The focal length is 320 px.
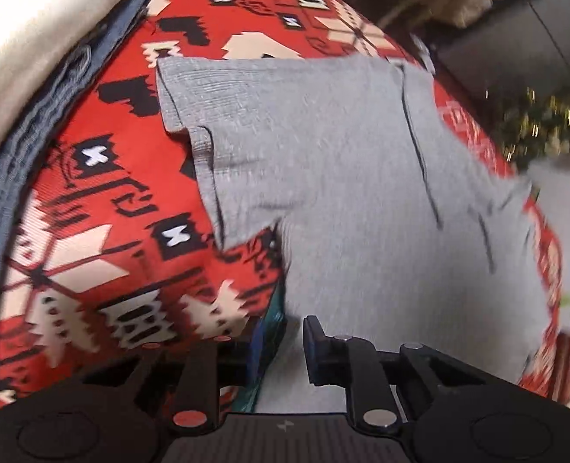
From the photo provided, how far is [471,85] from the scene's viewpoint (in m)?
1.38

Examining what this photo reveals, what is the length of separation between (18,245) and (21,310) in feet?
0.12

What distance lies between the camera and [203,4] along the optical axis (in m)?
0.21

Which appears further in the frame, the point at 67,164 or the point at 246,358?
the point at 67,164

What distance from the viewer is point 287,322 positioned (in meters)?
0.19

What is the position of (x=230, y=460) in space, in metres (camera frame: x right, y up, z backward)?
(-0.010, -0.041, -0.047)

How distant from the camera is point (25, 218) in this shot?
0.461 feet

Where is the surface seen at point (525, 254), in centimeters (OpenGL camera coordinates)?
(35.8, -2.9, -38.2)

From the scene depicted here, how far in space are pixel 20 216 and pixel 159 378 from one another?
0.465ft

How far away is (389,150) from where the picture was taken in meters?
0.26

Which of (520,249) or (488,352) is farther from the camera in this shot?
(520,249)

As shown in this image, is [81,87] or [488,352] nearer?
[81,87]

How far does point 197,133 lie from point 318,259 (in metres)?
0.11

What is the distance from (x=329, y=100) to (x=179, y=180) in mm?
132

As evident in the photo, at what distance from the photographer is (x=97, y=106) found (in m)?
0.17

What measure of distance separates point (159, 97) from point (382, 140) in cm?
17.9

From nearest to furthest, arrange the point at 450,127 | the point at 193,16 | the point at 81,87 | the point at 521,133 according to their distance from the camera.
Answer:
the point at 81,87 < the point at 193,16 < the point at 450,127 < the point at 521,133

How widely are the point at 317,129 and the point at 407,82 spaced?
14.1cm

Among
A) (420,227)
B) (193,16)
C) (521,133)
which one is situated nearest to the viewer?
(193,16)

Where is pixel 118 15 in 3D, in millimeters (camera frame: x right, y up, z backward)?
(-105, 139, -150)

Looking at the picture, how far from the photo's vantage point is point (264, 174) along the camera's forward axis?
0.660 feet

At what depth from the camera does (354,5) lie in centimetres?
113.6

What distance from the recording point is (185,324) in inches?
6.94
